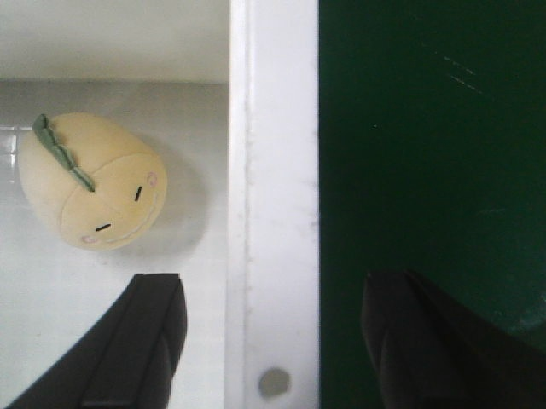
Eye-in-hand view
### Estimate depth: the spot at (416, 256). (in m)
About 0.302 metres from the camera.

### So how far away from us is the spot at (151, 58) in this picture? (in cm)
Somewhere near 25.0 centimetres.

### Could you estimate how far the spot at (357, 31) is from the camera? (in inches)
Close to 12.4 inches.

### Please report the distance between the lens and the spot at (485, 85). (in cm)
I'd say 31.3 centimetres.

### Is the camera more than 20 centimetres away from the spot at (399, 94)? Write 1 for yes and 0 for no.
1

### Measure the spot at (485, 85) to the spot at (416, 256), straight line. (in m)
~0.136 metres

